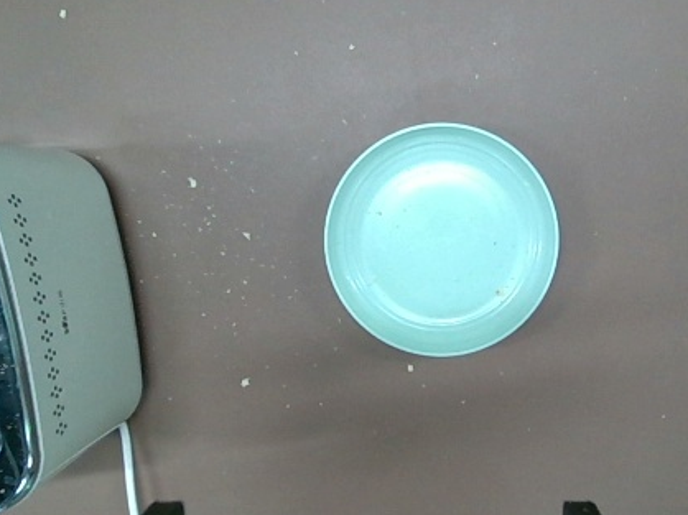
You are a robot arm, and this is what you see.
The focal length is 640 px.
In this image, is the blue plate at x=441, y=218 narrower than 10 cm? nope
